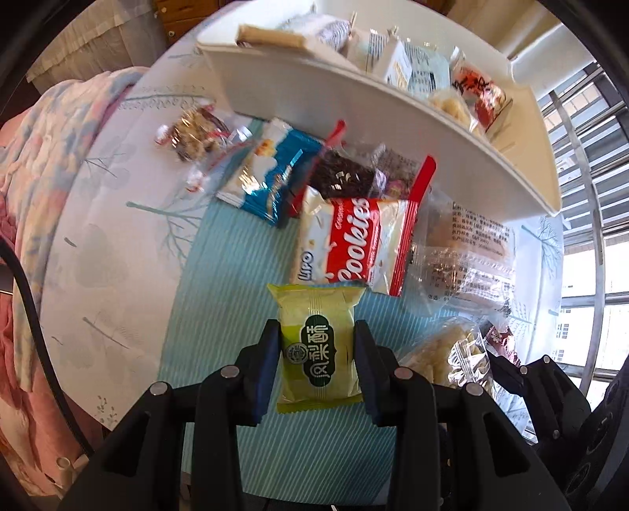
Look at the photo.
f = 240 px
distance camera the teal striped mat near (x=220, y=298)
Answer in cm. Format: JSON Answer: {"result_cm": 15.7}
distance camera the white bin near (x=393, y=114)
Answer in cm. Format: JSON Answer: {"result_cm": 11.2}
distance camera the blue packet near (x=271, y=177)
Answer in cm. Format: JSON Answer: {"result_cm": 15.6}
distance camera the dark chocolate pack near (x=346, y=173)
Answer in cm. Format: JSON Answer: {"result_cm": 14.3}
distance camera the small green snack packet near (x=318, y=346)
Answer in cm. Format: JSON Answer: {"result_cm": 11.2}
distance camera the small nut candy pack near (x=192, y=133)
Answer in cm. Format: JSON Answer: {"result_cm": 15.5}
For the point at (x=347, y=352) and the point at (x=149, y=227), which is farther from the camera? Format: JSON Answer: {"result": "point at (x=149, y=227)"}
